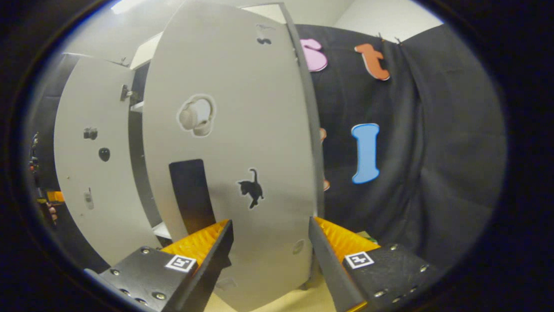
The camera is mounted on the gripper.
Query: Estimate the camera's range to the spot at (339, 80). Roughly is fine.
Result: Roughly 62 cm from the viewpoint.
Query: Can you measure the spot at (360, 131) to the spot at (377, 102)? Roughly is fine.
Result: Best guess: 21 cm.
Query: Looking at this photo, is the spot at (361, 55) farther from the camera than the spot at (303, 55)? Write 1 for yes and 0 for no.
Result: 1
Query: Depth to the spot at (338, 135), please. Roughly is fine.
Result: Roughly 65 cm.
